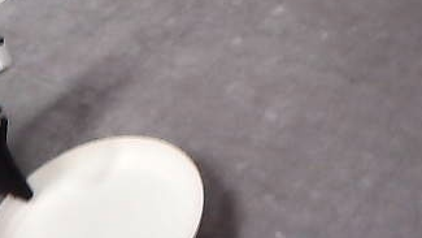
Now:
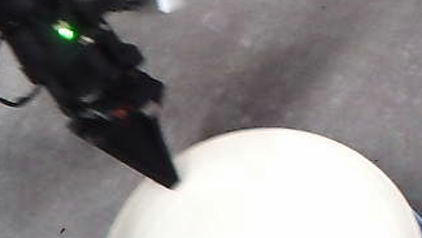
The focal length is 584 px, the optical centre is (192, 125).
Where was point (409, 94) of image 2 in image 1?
out of view
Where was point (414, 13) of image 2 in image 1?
out of view
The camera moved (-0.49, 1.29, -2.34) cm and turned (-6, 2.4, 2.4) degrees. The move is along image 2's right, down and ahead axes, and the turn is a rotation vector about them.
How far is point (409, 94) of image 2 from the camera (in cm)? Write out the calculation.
Same point in image 1: out of view, so can't triangulate
Estimated depth ≈ 52.6 cm
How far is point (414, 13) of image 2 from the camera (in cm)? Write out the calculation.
Same point in image 1: out of view, so can't triangulate
Estimated depth ≈ 58.4 cm
